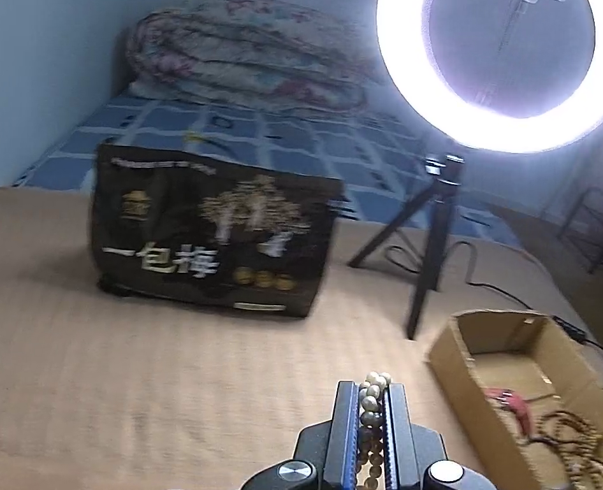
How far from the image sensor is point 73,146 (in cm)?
67.3

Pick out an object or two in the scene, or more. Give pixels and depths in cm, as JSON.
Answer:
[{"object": "black bag", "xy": [213, 237], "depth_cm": 36.1}]

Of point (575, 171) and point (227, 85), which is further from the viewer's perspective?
point (575, 171)

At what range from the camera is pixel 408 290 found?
0.49 metres

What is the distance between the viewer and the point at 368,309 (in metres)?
0.44

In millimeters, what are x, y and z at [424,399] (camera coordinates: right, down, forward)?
(116, 148, 343)

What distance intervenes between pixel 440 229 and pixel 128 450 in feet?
1.19

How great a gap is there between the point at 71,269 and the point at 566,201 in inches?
95.48

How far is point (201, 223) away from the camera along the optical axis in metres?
0.35

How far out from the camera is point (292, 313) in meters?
0.40

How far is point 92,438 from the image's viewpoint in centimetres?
24.0

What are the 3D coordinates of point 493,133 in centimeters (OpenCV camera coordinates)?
(18.6, -11.8, 35.0)

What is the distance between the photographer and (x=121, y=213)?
0.34 metres

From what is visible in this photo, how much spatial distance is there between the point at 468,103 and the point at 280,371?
30.9cm

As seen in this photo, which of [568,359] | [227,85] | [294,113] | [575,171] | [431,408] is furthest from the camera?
[575,171]

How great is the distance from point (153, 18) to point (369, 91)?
65.1cm

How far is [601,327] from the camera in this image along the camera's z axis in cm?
118.3

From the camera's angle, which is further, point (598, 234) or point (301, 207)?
point (598, 234)
